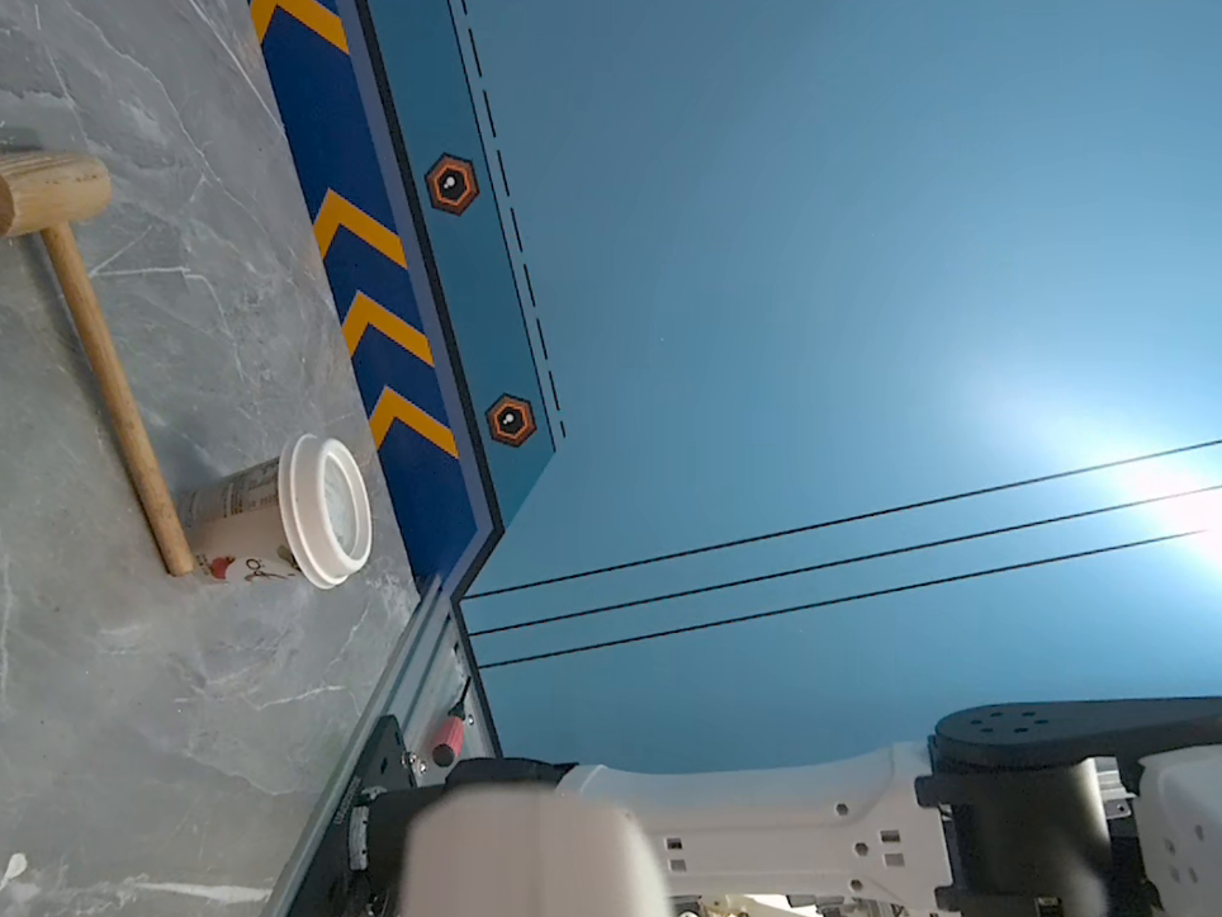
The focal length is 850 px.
**If you edit the photo so the paper cup and the wooden mallet trade places, would the wooden mallet then be on the right or left of the paper cup?**
right

**Which of the paper cup or the wooden mallet would a right-to-left scan of the image pass over second?**
the wooden mallet

